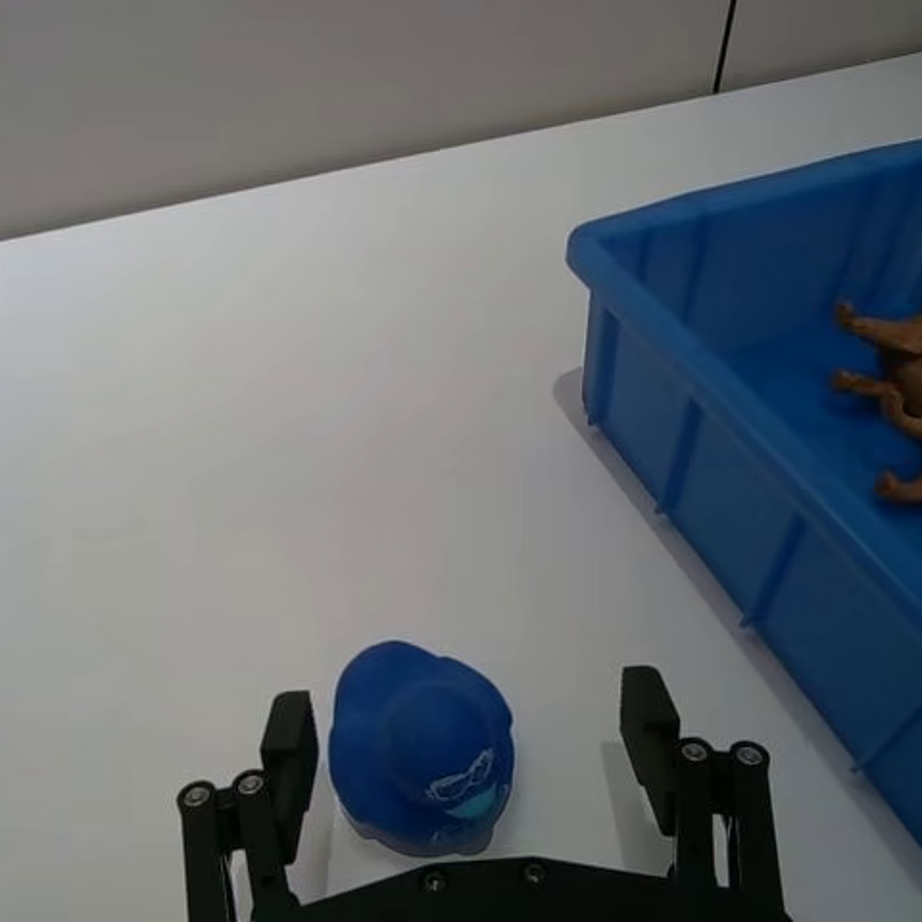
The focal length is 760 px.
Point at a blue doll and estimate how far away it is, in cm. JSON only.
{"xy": [423, 748], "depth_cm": 15.4}
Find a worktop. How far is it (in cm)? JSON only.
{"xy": [116, 481], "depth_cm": 27.0}
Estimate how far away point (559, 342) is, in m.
0.320
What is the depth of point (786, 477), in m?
0.171
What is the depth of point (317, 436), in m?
0.284
